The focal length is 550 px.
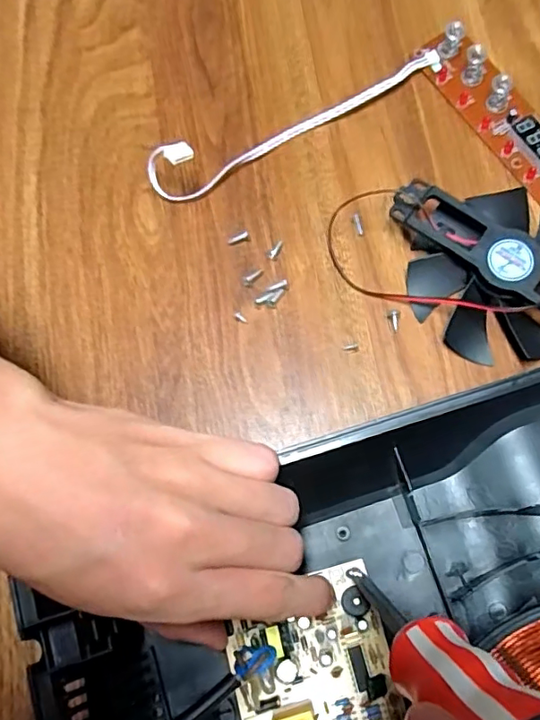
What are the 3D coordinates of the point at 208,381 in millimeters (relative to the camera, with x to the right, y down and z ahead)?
(-32, 15, 313)

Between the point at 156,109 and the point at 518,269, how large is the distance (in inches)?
9.65

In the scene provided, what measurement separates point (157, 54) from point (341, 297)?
20.6cm

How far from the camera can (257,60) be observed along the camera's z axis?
0.393 m

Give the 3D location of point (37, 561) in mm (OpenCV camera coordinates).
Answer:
(-77, 69, 188)

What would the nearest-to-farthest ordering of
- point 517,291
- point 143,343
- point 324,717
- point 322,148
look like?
point 324,717 < point 517,291 < point 143,343 < point 322,148

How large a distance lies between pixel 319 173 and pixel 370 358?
4.90 inches

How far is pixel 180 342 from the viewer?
324 millimetres

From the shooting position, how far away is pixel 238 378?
1.024ft

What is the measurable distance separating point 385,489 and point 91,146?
0.908 ft

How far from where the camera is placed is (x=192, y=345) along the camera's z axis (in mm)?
322

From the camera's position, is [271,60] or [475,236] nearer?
[475,236]

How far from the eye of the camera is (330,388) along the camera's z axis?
304mm

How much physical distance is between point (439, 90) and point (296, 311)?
17.7 centimetres

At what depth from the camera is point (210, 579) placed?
0.188 meters

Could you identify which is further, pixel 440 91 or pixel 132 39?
pixel 132 39

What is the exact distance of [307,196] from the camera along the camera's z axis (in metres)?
0.352

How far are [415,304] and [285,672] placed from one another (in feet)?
0.668

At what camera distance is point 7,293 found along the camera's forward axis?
0.345 meters

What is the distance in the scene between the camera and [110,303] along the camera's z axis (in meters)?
0.337

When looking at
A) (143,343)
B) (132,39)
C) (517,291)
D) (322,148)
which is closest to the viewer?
(517,291)

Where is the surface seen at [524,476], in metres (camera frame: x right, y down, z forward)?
(0.121, 0.056, 0.245)
